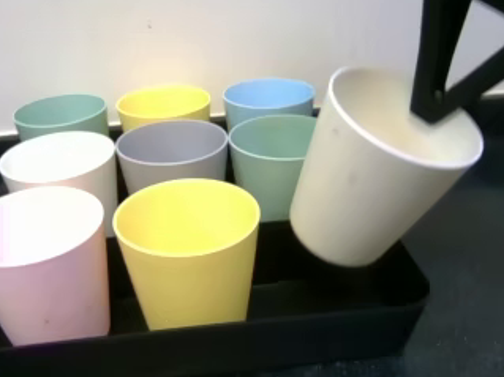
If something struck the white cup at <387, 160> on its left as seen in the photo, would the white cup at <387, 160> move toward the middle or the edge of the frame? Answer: the edge
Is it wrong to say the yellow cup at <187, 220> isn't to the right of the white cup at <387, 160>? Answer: no
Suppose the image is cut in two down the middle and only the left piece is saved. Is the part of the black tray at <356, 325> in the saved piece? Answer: no
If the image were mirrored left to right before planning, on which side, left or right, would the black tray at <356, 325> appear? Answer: left
